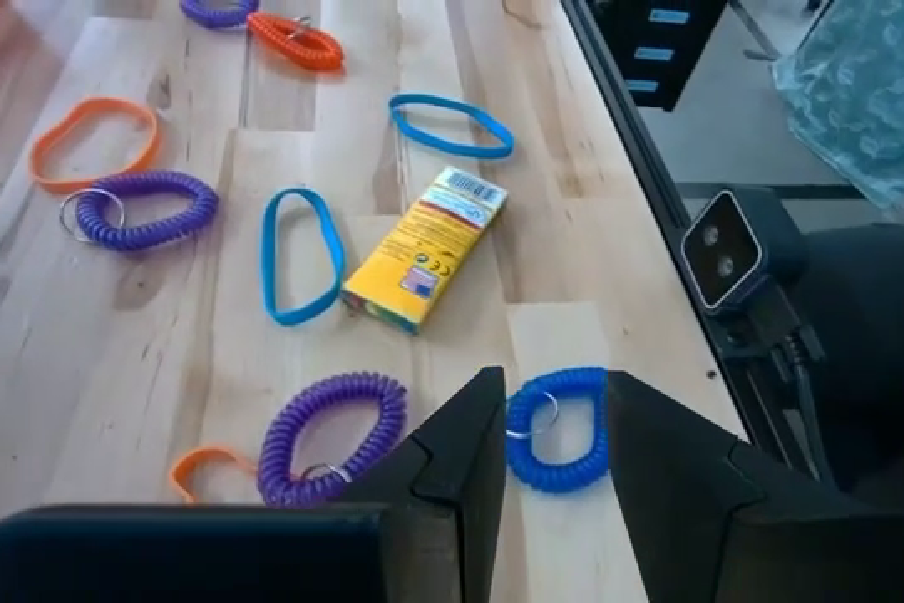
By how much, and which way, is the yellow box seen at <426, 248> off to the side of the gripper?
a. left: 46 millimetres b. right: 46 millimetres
a.
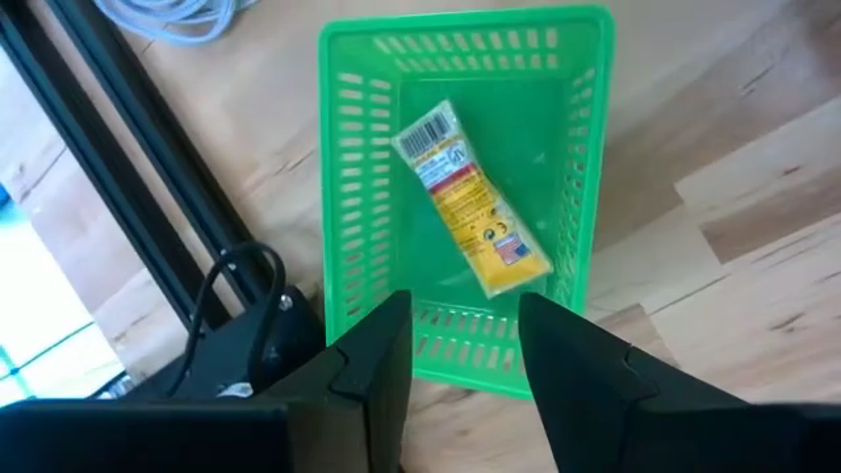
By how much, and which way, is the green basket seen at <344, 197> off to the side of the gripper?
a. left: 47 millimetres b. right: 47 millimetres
a.
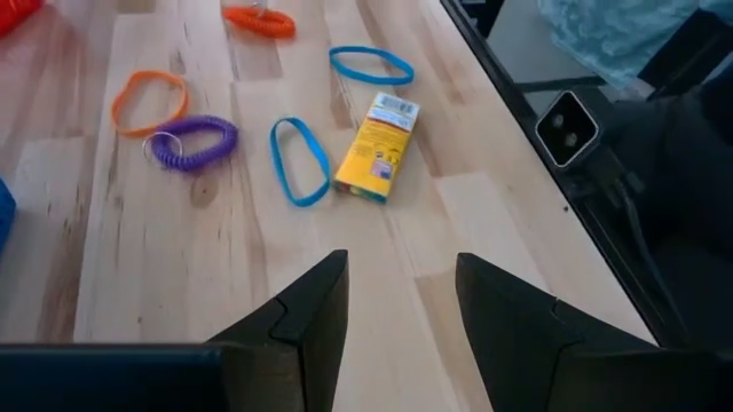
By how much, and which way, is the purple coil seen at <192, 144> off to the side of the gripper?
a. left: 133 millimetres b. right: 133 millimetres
a.
